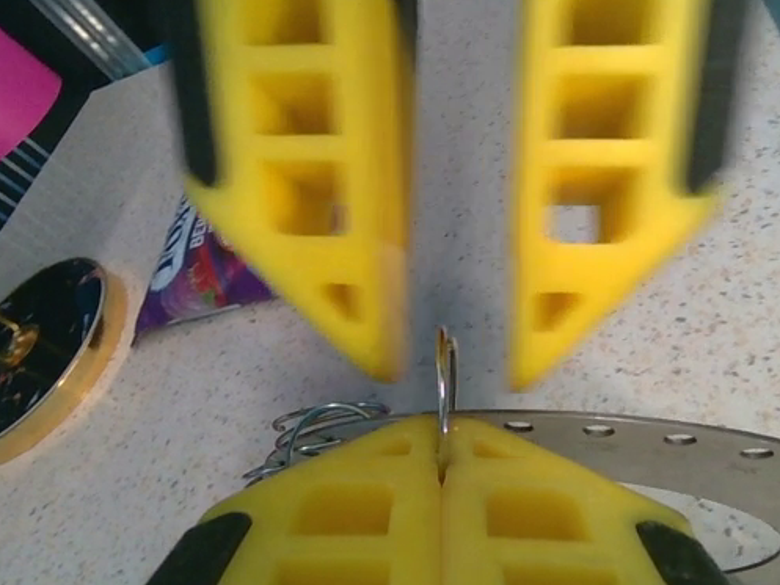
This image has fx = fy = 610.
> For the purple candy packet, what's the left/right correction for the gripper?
left by 15.0 centimetres
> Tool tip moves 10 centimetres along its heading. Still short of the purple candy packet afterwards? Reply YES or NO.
YES
